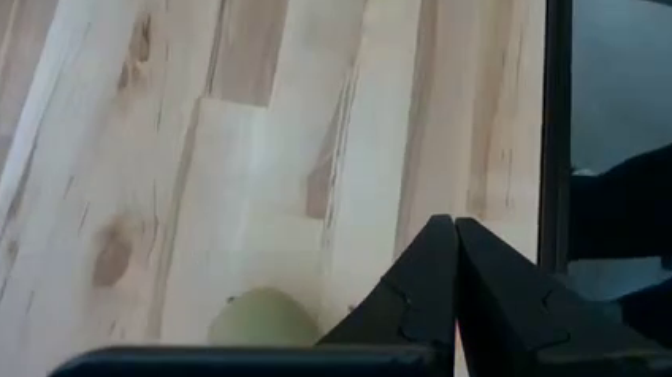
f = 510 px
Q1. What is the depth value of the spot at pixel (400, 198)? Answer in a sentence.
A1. It's about 32.5 centimeters away.

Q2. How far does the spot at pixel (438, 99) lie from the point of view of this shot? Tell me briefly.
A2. Estimated at 34.1 centimeters.

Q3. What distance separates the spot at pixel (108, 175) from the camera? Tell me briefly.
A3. Close to 31.0 centimeters.

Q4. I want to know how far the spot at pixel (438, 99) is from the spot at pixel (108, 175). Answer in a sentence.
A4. I get 20.7 centimeters.

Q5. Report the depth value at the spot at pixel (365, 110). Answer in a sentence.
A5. The spot at pixel (365, 110) sits about 33.4 centimeters away.

